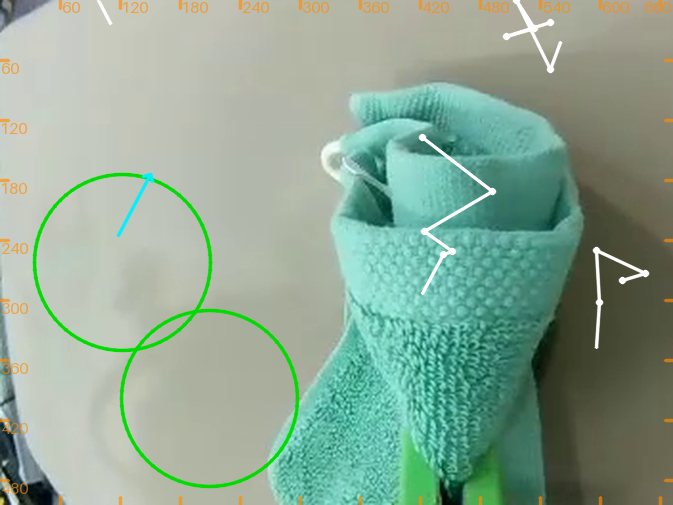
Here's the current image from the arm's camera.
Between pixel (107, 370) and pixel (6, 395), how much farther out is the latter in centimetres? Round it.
120
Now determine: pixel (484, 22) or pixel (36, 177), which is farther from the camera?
pixel (36, 177)
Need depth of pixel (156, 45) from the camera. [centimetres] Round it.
45
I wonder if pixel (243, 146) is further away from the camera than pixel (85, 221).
No.
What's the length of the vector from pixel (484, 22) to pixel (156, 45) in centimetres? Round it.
28
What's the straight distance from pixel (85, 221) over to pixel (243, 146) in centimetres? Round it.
28
